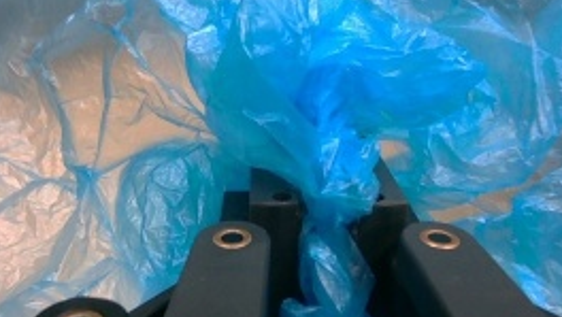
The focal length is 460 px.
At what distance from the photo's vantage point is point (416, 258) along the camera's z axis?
7.2 cm

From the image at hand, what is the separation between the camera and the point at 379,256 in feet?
0.280

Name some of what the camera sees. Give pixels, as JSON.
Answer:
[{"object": "blue film", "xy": [331, 98]}]

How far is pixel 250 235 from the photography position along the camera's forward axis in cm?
7.6

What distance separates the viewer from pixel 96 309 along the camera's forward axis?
2.35 inches

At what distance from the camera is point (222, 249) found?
7.2 centimetres

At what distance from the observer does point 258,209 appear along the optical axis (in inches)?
3.28

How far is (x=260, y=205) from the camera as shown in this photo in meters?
0.083
